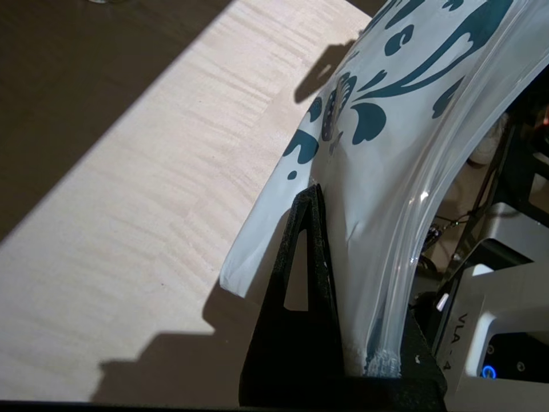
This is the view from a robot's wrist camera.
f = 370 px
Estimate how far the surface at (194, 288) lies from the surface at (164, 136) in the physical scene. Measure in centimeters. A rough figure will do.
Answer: roughly 11 cm
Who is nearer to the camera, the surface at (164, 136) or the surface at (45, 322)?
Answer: Closer: the surface at (45, 322)
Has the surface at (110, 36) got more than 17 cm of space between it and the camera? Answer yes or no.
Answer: Yes.
